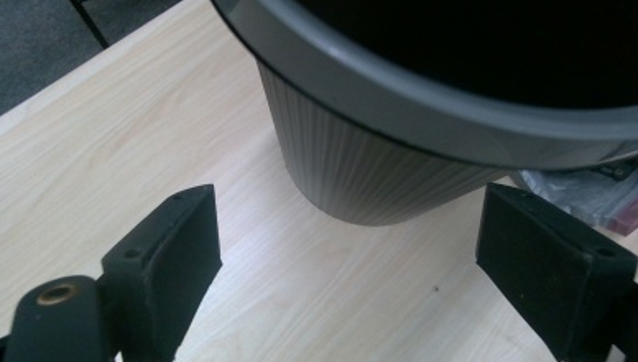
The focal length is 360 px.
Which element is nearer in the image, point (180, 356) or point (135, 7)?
point (180, 356)

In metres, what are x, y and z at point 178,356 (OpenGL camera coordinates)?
(-0.129, -0.160, -0.321)

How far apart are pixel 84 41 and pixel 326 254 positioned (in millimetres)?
1232

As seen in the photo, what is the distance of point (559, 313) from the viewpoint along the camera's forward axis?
2.76 inches

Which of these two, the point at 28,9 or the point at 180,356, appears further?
the point at 28,9

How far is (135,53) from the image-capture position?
1.359 ft

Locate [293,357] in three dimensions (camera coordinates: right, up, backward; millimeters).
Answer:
(-24, -164, -328)

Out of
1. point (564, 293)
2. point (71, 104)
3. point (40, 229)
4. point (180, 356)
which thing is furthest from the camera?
point (71, 104)

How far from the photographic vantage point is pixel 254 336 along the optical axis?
33.1 cm

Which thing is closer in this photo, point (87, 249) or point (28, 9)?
point (87, 249)

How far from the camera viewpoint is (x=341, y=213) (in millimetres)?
313

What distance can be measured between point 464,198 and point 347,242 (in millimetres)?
137

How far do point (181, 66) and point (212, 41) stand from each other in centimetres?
4.9

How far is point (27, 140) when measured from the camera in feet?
1.22

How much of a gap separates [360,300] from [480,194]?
17.4 centimetres

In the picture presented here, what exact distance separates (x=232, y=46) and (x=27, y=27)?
3.888 feet

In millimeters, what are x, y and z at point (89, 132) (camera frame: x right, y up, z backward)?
(-249, 53, -380)

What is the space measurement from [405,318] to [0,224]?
0.41m

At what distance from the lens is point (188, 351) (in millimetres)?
323

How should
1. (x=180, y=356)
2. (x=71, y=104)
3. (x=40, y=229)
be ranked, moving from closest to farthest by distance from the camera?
(x=180, y=356) → (x=40, y=229) → (x=71, y=104)

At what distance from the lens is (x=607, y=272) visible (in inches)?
2.47

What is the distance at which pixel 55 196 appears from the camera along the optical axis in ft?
1.17

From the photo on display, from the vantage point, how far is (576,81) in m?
0.19
